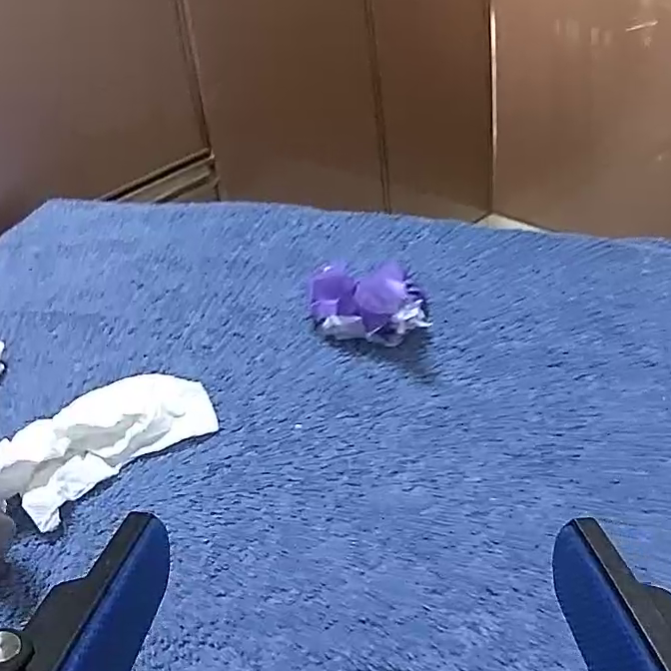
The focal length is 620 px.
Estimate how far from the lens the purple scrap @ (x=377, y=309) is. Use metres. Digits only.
0.279

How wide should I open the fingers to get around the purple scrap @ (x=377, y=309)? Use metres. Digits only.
0.032

